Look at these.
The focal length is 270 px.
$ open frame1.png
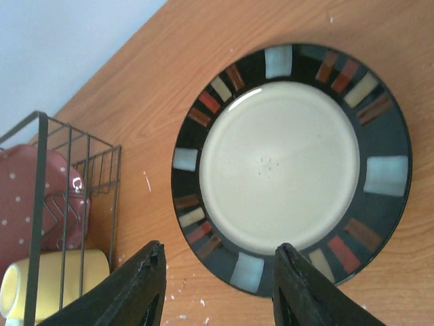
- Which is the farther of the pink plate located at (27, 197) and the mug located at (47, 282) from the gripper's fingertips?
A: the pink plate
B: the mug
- A: the pink plate
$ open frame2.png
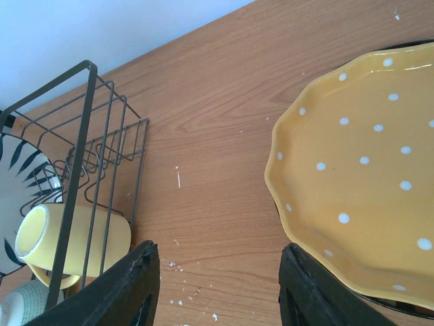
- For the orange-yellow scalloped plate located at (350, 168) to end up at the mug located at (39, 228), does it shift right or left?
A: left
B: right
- A: left
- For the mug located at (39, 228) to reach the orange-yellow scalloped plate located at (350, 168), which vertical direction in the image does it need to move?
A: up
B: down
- A: up
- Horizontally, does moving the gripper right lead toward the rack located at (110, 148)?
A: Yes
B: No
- B: No
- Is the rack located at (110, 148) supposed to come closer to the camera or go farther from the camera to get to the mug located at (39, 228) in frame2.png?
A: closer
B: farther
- A: closer
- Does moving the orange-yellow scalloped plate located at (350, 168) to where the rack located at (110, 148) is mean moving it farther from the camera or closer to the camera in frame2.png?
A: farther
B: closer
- A: farther
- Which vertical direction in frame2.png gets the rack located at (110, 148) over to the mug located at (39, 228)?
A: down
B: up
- A: down
